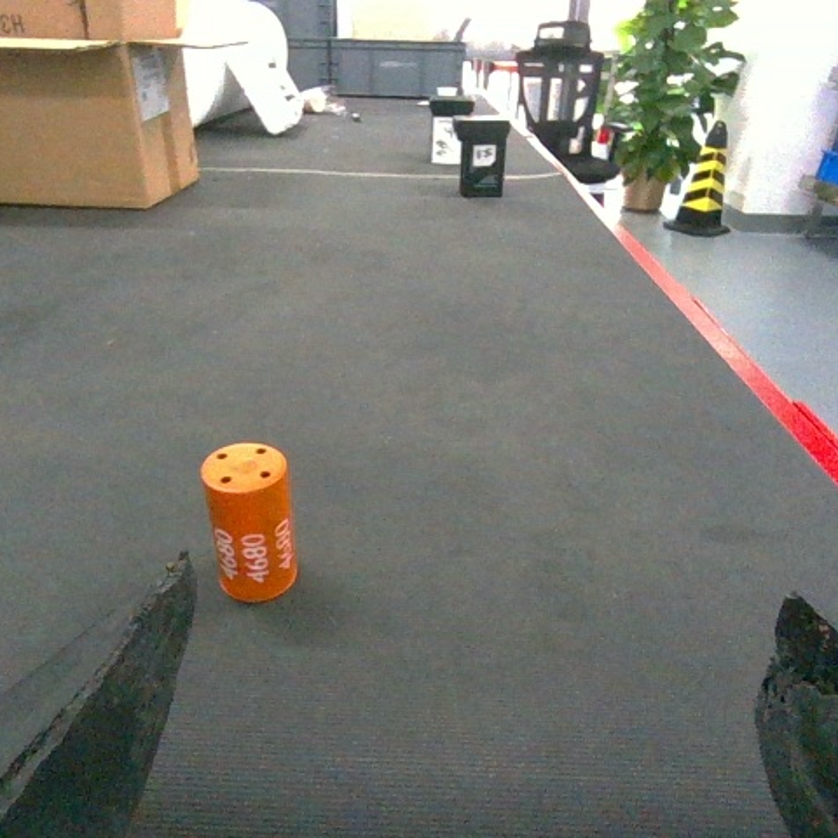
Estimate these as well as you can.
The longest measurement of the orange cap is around 90 mm.
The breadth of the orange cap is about 42 mm.
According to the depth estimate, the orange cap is 368 mm from the camera.
